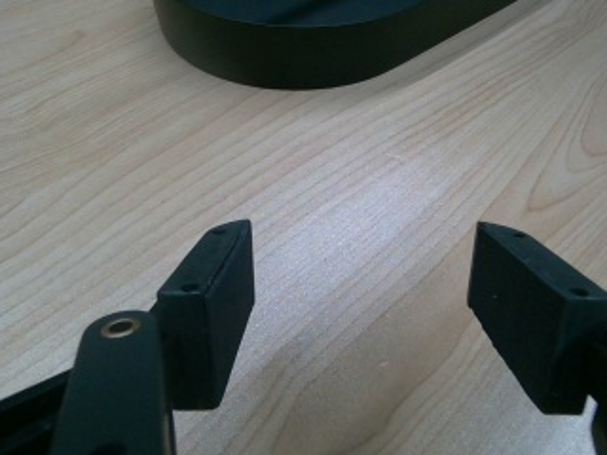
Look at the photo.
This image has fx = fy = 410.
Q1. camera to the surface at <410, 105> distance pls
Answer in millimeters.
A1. 187 millimeters

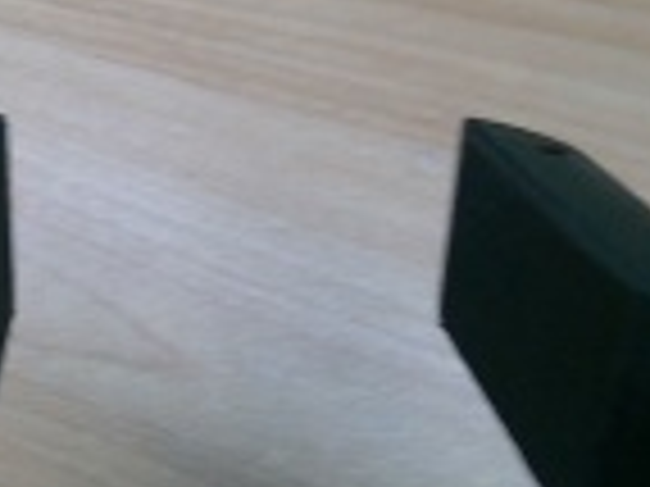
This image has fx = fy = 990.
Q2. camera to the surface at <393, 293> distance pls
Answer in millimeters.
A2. 155 millimeters

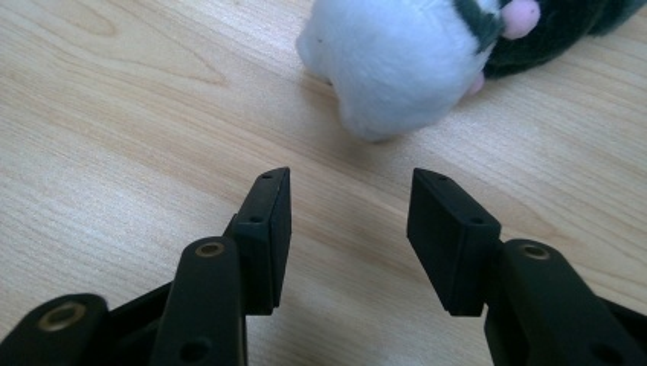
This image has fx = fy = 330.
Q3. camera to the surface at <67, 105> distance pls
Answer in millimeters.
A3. 128 millimeters

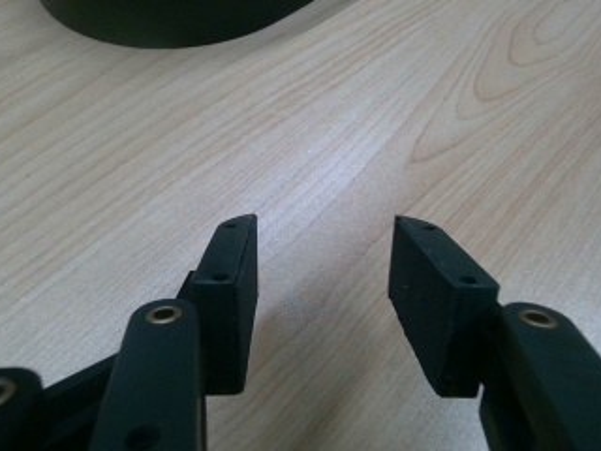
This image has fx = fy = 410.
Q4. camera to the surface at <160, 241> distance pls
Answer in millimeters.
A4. 130 millimeters

